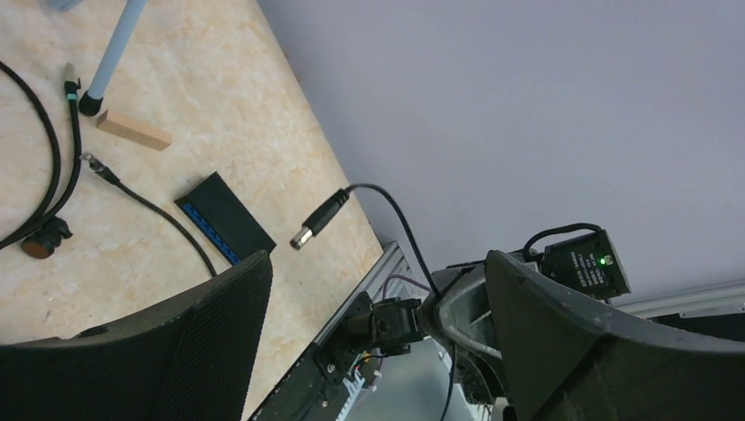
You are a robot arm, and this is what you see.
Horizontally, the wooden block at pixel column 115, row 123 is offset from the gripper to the left.
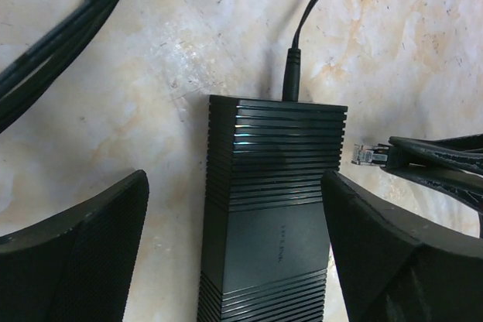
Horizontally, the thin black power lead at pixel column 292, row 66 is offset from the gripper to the right.
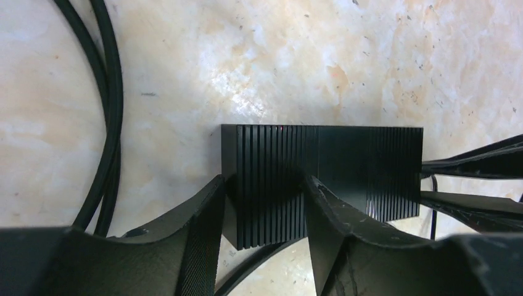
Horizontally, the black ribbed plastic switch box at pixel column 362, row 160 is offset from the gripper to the right.
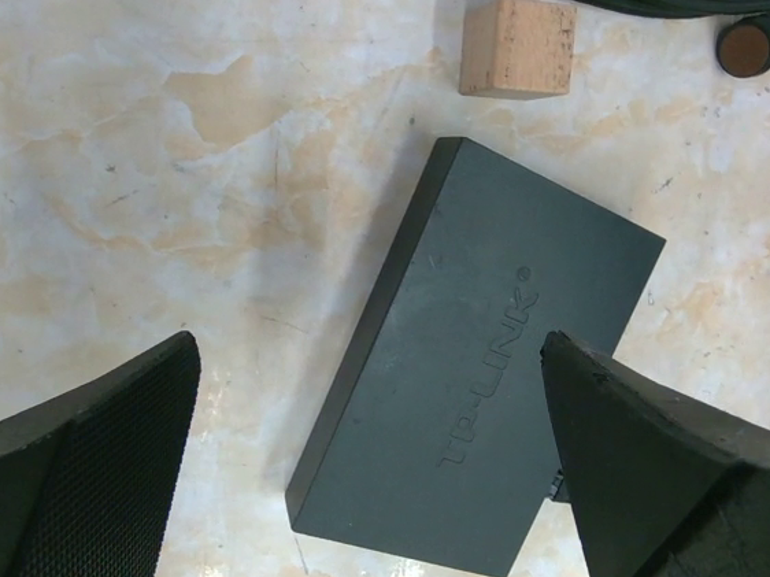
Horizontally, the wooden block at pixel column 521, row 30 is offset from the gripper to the right.
